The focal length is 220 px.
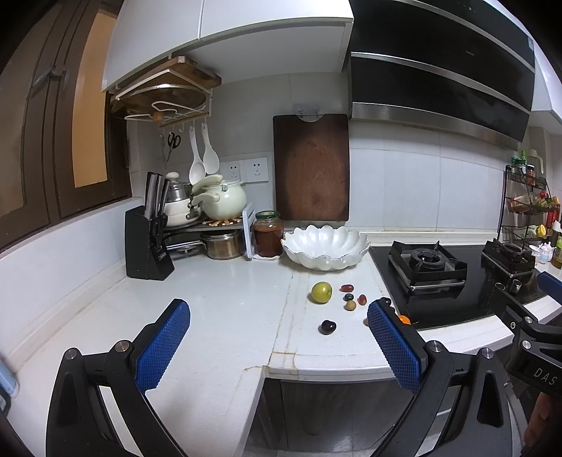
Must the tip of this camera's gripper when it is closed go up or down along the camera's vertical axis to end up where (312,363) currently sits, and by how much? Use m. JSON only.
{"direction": "down", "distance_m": 0.173}

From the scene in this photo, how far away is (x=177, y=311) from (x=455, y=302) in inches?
22.57

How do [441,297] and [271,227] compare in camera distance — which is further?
[271,227]

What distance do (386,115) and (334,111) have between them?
0.195m

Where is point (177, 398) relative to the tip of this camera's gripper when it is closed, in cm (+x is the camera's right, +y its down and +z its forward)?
(-15.6, 21.2, 10.9)

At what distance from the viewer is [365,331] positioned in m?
0.370

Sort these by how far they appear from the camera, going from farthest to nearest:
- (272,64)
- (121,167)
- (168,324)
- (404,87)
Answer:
(121,167)
(272,64)
(404,87)
(168,324)

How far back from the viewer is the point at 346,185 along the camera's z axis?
71.9cm

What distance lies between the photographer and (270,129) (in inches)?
28.49

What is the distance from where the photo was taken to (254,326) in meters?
0.414

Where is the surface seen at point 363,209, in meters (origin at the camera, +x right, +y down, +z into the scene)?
(0.321, -0.111, 0.770)

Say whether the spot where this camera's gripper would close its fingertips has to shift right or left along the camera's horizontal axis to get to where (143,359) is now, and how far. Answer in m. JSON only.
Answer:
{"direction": "left", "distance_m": 0.052}

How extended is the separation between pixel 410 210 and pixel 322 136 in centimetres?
44.5

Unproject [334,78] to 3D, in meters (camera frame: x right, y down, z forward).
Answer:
(0.205, -0.584, 0.610)

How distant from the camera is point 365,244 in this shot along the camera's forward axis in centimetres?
64.7

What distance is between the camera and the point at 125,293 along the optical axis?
528mm

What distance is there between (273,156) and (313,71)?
370 mm

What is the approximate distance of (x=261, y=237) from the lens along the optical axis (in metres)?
0.701

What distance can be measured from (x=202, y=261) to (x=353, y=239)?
0.535 m

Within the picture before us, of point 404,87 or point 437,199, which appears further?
point 437,199

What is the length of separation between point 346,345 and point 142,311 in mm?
481

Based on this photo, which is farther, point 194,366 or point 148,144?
point 148,144

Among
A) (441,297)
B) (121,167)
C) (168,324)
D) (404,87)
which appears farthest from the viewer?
(121,167)

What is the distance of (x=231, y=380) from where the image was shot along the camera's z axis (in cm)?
28.7

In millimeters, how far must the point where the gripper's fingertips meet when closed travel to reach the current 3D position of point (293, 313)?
344

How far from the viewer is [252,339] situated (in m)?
0.379

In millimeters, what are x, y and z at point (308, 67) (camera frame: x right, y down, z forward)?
(105, -595, 571)
